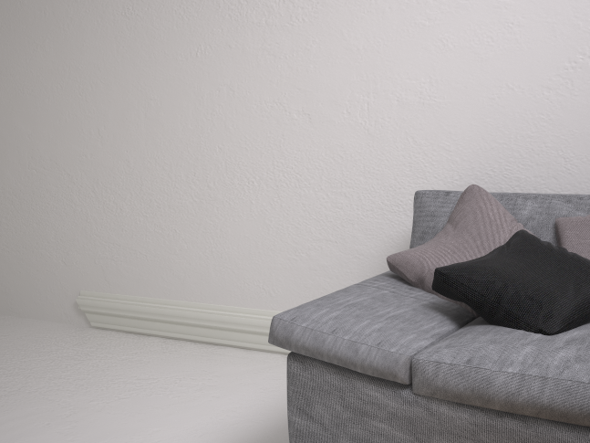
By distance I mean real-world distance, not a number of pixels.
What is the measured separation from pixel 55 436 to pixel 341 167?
149cm

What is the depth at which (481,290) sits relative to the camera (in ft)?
7.09

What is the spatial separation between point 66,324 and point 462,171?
2375 mm

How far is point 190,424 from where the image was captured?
2.81 meters

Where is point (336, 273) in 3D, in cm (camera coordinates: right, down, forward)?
(18, 22, 340)

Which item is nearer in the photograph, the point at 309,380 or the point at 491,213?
the point at 309,380

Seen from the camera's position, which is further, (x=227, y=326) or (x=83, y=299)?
(x=83, y=299)

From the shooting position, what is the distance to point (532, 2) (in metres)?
2.83

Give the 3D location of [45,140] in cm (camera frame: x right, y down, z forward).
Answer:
(-131, -43, 426)

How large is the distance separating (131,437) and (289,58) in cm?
164

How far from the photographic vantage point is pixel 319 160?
3380mm

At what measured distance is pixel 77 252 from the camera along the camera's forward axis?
4.24 meters

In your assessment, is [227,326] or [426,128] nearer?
[426,128]

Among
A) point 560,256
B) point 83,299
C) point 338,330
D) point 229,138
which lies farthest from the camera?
point 83,299

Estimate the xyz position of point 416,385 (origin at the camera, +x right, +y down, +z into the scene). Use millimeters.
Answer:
(297, 401, 1971)

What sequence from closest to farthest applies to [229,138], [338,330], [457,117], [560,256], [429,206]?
[338,330]
[560,256]
[429,206]
[457,117]
[229,138]

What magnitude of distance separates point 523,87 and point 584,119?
0.80 ft

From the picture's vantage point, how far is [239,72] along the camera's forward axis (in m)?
3.54

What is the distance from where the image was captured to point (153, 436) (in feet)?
8.92

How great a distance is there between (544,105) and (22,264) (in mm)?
2964

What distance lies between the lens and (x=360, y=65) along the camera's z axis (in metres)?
3.22

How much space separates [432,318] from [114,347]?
6.72ft

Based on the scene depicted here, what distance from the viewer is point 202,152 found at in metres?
3.71
